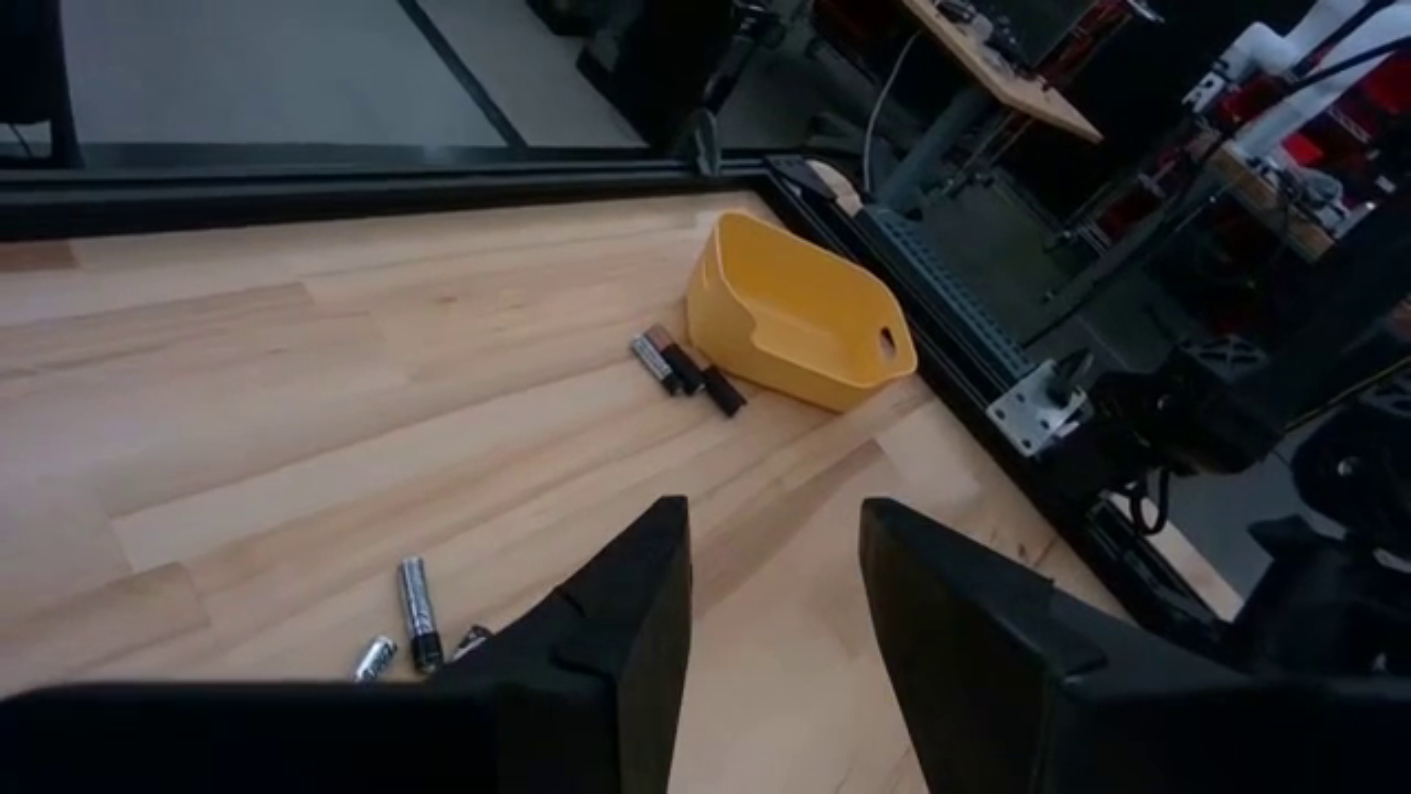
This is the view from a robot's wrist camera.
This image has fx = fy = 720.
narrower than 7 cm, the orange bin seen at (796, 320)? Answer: no
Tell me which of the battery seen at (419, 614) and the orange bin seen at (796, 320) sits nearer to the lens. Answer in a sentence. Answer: For the battery seen at (419, 614) versus the orange bin seen at (796, 320), closer to the camera is the battery.
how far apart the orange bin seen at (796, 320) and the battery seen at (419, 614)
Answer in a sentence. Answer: The segment joining the orange bin seen at (796, 320) and the battery seen at (419, 614) has a length of 34.7 cm.
